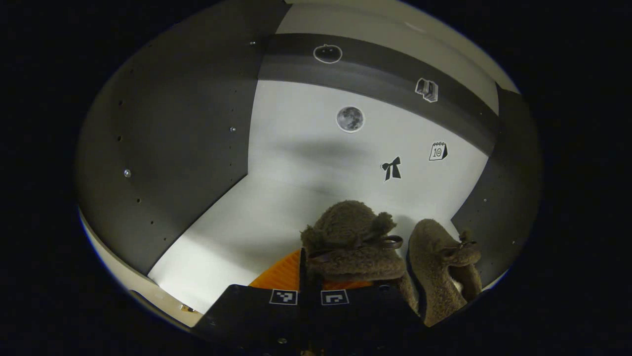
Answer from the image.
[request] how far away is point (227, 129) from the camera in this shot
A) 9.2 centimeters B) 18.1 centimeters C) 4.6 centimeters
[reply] B) 18.1 centimeters
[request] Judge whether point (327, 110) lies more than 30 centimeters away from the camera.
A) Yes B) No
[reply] B) No
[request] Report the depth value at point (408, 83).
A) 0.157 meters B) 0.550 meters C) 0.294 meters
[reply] A) 0.157 meters
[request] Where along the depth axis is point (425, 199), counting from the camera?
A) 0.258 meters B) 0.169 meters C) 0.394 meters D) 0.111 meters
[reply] A) 0.258 meters
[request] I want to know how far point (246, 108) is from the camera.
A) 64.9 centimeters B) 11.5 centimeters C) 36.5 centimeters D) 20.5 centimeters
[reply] D) 20.5 centimeters
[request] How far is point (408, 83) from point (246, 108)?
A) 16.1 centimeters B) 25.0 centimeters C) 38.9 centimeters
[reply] B) 25.0 centimeters
